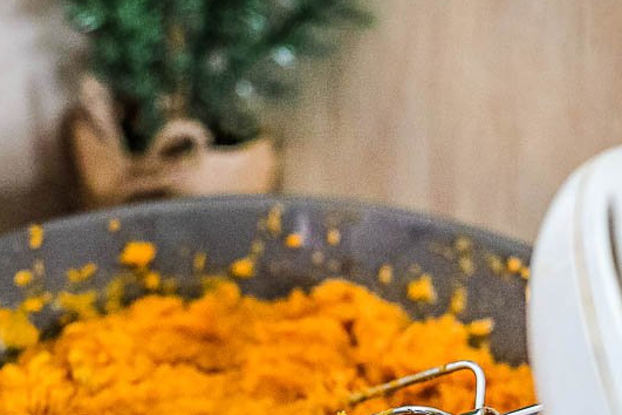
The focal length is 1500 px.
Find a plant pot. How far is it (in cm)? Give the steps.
Position in the image: (162, 161)
Opposite edges: (70, 144), (277, 175)
Size in the image = √((277 - 70)² + (175 - 144)²) = 209 px
Physical size ≈ 10.5 cm
Depth = focal length × physical size / size in the image = 1500 × 10.5 / 209 = 75.4 cm
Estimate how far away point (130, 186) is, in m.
0.75
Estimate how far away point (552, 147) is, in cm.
70.2
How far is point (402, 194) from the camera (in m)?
0.80
